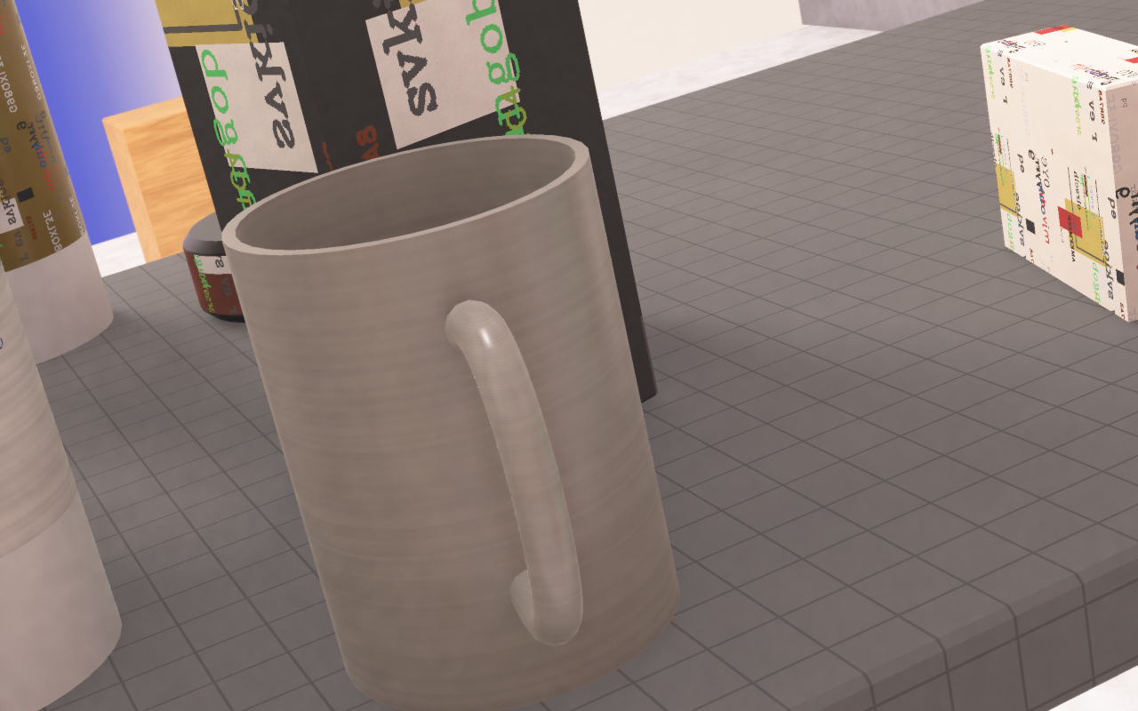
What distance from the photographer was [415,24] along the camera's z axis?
443 millimetres

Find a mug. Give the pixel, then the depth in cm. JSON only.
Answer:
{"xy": [427, 430], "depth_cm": 34.6}

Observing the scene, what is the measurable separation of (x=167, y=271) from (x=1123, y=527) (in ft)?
1.695

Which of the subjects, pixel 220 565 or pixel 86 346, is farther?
pixel 86 346

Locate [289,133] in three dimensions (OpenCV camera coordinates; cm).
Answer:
(-7.2, -5.7, 44.0)

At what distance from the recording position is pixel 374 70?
0.436 m

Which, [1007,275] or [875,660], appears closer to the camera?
[875,660]

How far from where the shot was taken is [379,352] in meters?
0.341

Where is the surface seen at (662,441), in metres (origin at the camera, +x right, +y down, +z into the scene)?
(0.027, 0.025, 0.487)

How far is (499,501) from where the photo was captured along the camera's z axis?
35.2 centimetres

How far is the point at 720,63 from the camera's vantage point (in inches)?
216.19

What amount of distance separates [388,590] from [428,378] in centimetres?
5.2

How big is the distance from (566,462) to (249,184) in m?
0.155

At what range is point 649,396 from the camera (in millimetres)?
518

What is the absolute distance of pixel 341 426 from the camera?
35.1cm

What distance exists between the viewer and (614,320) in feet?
1.210

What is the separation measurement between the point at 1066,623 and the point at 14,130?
47.1cm
